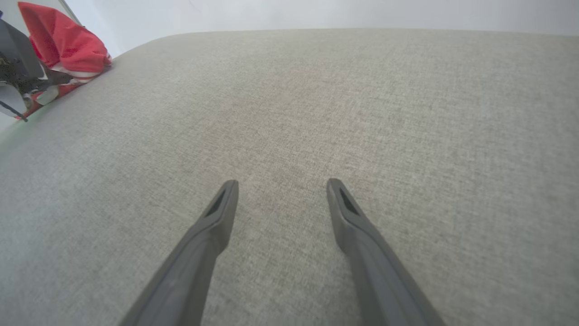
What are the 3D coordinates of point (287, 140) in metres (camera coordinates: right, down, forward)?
(-0.001, -0.023, 0.131)

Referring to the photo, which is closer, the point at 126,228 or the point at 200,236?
the point at 200,236

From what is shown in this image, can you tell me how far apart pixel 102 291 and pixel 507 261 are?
0.17 m

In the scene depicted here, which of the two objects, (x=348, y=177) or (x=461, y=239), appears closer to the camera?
(x=461, y=239)

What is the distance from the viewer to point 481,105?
122 mm

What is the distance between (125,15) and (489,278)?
107.2cm

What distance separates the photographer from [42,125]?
247 millimetres

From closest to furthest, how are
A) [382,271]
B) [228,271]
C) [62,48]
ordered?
[382,271]
[228,271]
[62,48]

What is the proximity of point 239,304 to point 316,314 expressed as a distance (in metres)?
0.03

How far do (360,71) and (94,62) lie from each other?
15.29 inches

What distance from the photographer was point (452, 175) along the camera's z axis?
98 millimetres

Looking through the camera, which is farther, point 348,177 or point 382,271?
point 348,177

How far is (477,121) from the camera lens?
0.378 ft

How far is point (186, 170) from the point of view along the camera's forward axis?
134 mm

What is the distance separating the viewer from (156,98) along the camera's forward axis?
0.21m

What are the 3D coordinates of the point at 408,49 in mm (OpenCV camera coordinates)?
(98, -107, 179)

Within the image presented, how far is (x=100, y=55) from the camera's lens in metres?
0.32

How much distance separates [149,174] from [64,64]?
0.33 m

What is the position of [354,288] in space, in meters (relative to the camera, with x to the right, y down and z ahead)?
(0.024, 0.040, 0.080)

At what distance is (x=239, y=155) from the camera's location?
132mm

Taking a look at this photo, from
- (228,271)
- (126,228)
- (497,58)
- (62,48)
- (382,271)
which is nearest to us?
(382,271)

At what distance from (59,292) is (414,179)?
18.3 centimetres

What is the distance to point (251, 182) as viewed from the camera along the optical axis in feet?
0.39
